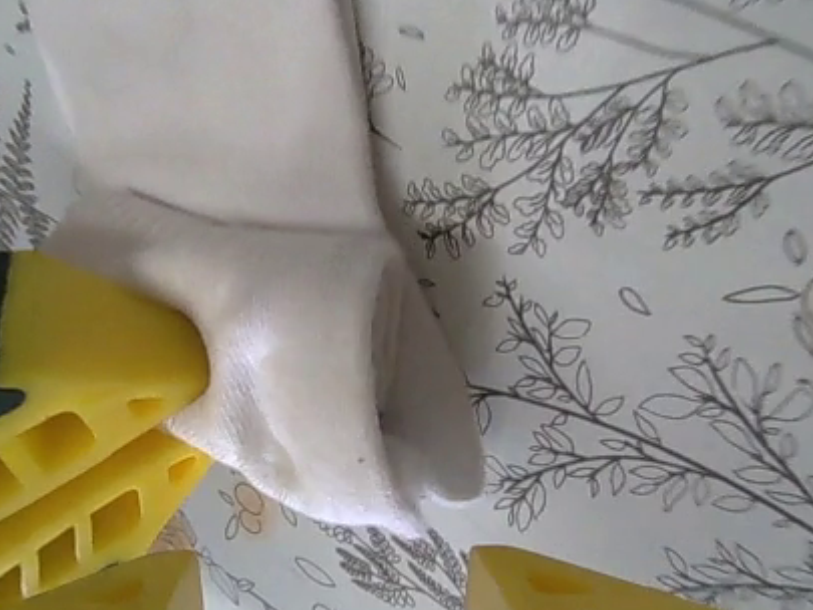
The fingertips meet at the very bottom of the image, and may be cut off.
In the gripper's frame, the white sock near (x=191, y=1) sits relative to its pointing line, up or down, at 2 in up.
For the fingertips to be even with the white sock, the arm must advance 3 in.
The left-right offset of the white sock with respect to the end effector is 1 in left.
